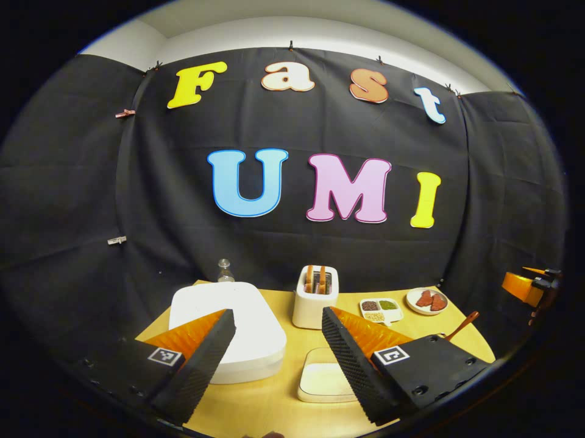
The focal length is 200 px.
> Tell me the distance from the viewpoint to the spot at (x=438, y=180).
28.6 in
> Relative to the spot at (x=420, y=323), how far back does the spot at (x=235, y=79) sit?
6.8 in
> How far into the scene is the spot at (x=239, y=197), counting from the camera?
29.8 in
